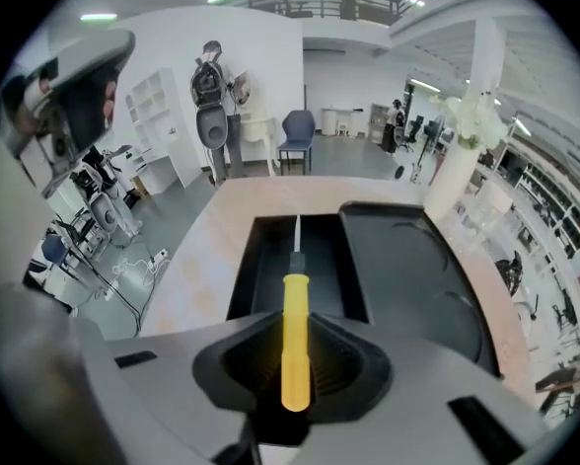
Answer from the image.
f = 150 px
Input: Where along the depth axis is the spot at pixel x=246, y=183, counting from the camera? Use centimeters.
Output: It's about 46.9 cm away.
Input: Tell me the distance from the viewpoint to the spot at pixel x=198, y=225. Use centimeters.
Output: 34.1 cm or so.
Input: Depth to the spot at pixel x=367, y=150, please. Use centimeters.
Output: I'd estimate 321.7 cm.
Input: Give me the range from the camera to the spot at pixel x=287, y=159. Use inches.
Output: Depth: 90.0 in.
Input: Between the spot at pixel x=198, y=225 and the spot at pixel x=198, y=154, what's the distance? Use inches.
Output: Approximately 118.4 in.
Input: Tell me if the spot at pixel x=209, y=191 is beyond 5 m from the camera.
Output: No.
